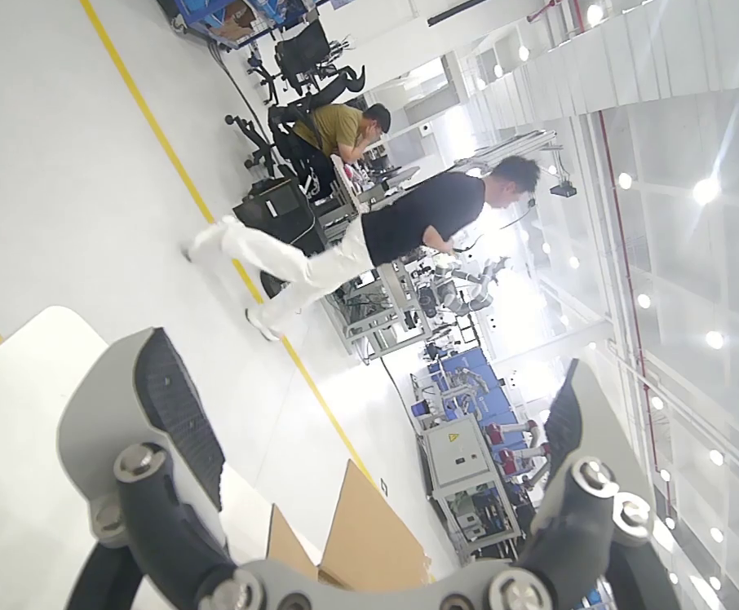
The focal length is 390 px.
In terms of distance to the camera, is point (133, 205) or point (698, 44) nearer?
point (133, 205)

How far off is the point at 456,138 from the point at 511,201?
18.446 feet

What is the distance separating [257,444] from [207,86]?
3.084 m

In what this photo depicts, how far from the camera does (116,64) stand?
2182 mm

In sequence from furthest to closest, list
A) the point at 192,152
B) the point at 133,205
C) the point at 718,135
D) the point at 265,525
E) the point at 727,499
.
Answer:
the point at 727,499
the point at 718,135
the point at 192,152
the point at 133,205
the point at 265,525

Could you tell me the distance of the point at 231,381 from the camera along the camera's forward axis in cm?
195.4

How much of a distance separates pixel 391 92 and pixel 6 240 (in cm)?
651.4

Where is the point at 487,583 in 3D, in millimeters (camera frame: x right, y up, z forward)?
(23, -55, 70)

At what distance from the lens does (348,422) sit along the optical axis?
10.861ft

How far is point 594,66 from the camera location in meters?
4.002

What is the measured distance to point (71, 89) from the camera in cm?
170.4

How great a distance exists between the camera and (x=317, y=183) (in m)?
3.583

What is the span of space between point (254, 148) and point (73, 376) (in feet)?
12.783

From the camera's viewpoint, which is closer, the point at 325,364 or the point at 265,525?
the point at 265,525

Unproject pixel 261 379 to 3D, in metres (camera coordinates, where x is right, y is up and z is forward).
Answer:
(-0.628, -0.433, 2.260)

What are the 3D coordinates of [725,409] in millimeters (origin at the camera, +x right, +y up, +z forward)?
(4803, -1387, 4762)

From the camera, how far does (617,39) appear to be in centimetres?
353.7

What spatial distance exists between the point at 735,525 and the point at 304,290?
24.353 ft

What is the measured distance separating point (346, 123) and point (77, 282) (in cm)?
241.3

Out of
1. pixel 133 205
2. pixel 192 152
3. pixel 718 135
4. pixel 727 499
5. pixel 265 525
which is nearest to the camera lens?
pixel 265 525

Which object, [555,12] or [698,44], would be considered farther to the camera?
[555,12]

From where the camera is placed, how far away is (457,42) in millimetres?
6158

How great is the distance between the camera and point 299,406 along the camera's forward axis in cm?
257.7
